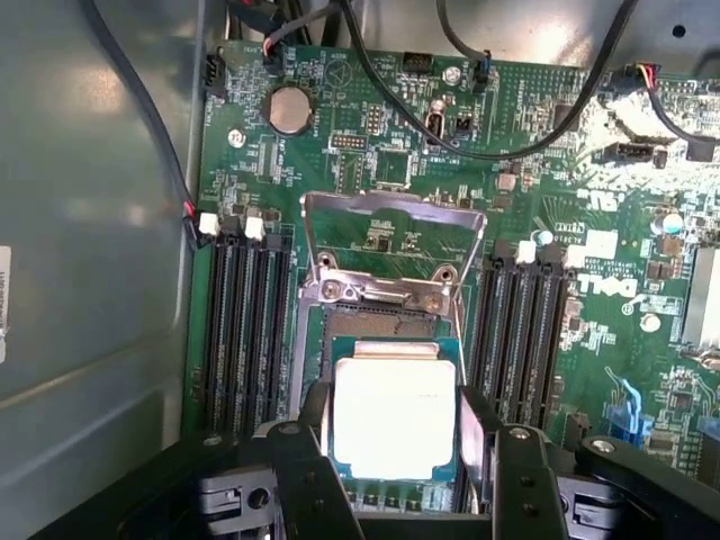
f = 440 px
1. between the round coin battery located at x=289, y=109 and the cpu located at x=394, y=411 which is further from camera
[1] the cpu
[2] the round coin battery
2
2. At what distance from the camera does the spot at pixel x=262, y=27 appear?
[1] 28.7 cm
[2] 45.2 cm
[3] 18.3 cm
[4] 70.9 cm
3
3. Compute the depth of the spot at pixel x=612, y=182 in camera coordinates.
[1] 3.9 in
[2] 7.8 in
2
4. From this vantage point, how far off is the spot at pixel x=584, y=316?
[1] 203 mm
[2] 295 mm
1
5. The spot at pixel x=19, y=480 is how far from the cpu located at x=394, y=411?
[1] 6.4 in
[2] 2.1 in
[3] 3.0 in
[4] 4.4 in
4
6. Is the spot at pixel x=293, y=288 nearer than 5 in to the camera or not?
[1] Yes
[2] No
2
